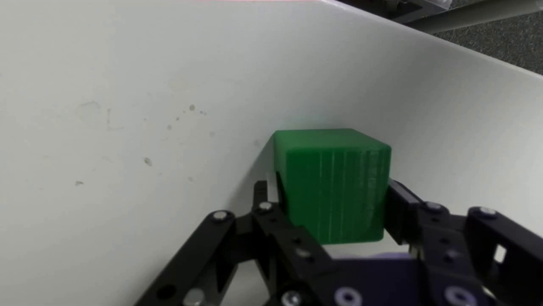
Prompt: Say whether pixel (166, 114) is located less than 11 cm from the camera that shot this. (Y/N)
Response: N

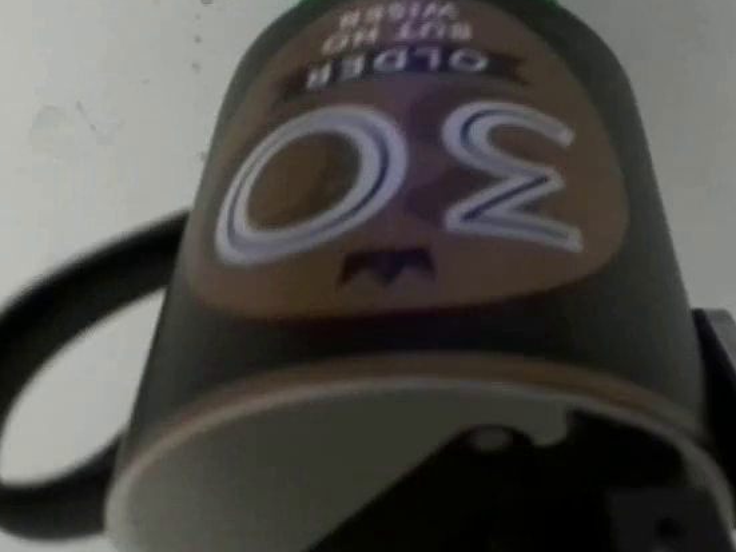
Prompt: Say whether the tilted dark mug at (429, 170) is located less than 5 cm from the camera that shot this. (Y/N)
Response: N

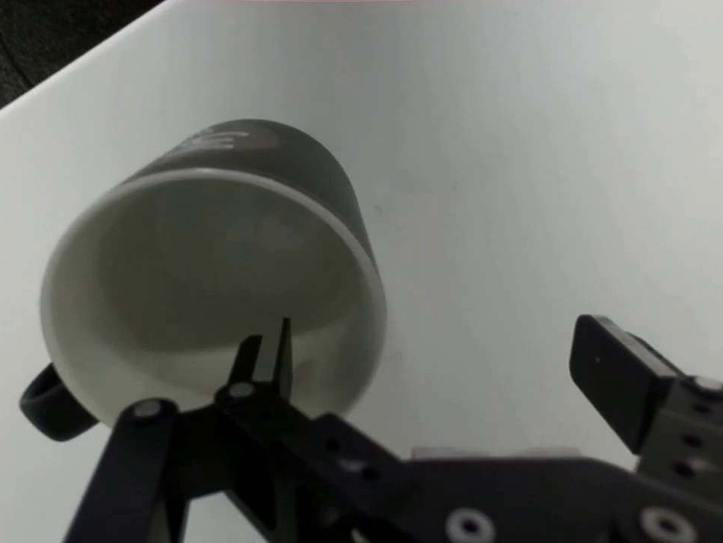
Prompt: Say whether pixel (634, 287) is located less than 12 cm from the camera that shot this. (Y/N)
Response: N

